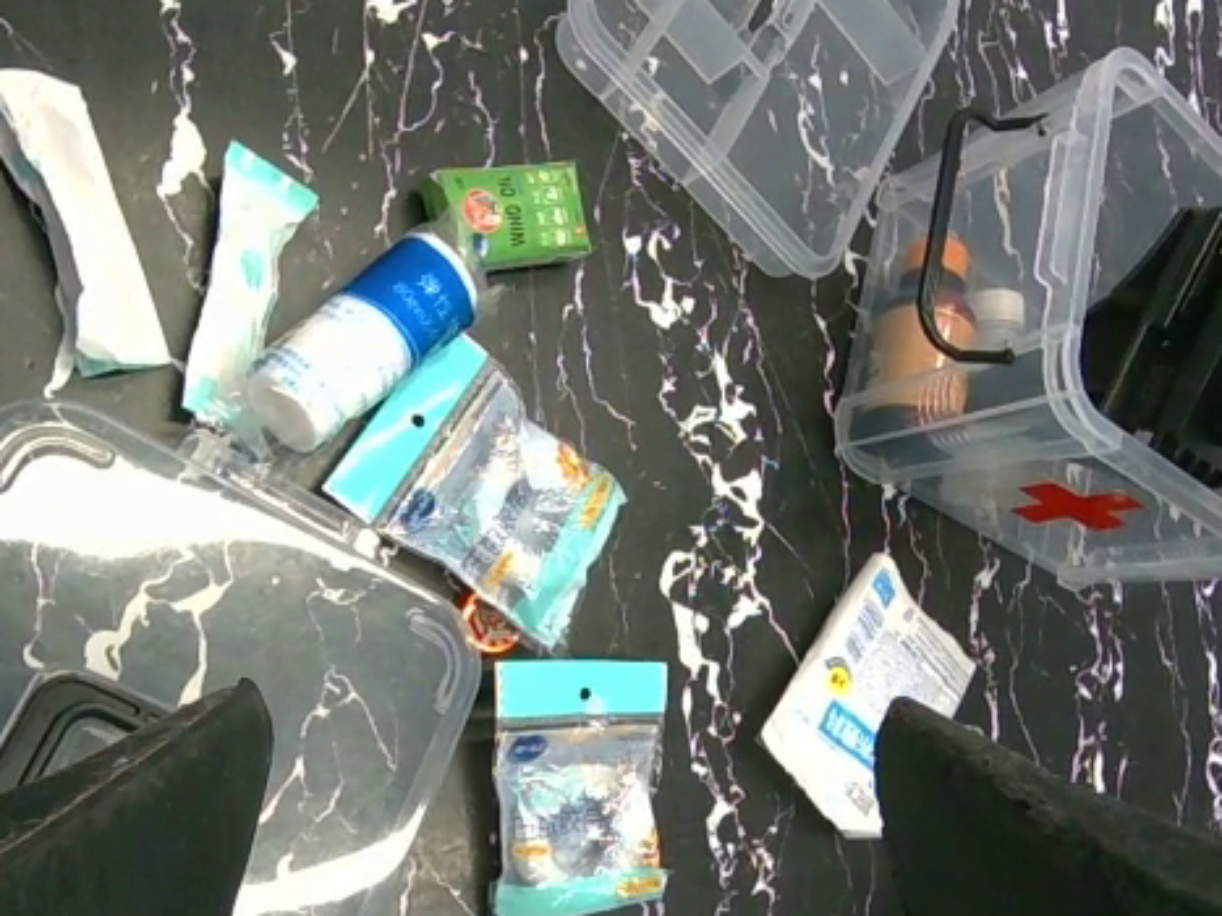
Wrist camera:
- the small green box at (511,213) range from camera: 0.360 meters.
- the small green box at (511,213) ↔ the bandage roll at (357,341) distance: 0.087 meters.
- true width of the small green box at (511,213): 0.034 meters.
- the bandage roll at (357,341) depth (from camera): 0.311 meters.
